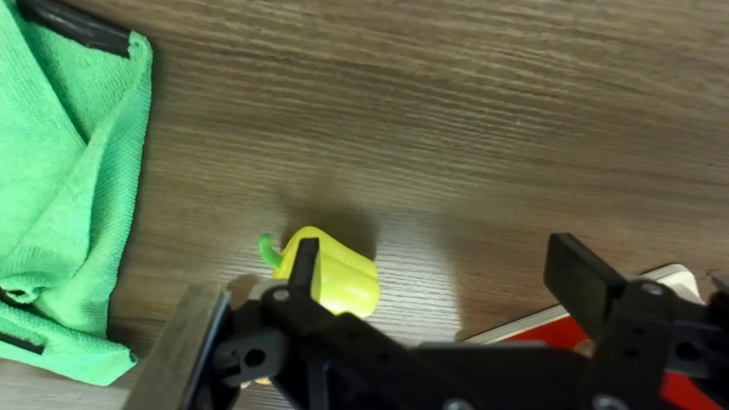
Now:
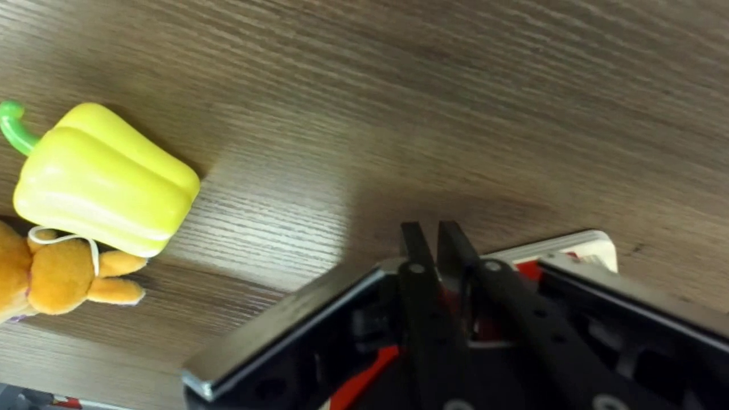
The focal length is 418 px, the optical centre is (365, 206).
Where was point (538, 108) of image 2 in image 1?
[621, 186]
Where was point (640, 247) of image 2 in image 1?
[710, 272]
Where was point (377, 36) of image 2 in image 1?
[505, 156]
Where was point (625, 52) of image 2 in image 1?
[678, 144]
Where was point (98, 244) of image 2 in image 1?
hidden
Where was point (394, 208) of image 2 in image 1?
[518, 268]
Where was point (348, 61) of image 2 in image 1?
[484, 174]
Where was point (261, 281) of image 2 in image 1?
[411, 337]
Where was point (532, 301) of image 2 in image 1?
on the gripper
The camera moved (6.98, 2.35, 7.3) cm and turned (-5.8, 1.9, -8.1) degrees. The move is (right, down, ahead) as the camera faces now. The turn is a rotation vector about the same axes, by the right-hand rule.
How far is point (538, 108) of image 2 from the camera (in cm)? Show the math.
Match in image 1: (621, 186)
Lens distortion: small
With the camera's turn undone = (621, 186) rotated by (5.8, -1.9, 8.1) degrees = (607, 179)
Disparity in y = 179 - 108 = 71 px
Pixels from centre = 179 - 206 = -27 px
Depth = (focal length × move down - pixels from centre × move ahead) / disparity = (418 × 2.35 - (-27) × 7.3) / 71 = (982.3 - (-197.1)) / 71 = 1179.4 / 71 = 16.6 cm
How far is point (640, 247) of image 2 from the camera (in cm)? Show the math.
Match in image 1: (710, 272)
Lens distortion: small
With the camera's turn undone = (710, 272) rotated by (5.8, -1.9, 8.1) degrees = (673, 273)
Disparity in x = 673 - 640 = 33 px
Pixels from centre = 673 - 365 = 308 px
Depth = (focal length × move right - pixels from centre × move ahead) / disparity = (418 × 6.98 - 308 × 7.3) / 33 = (2917.64 - 2248.4) / 33 = 669.24 / 33 = 20.3 cm
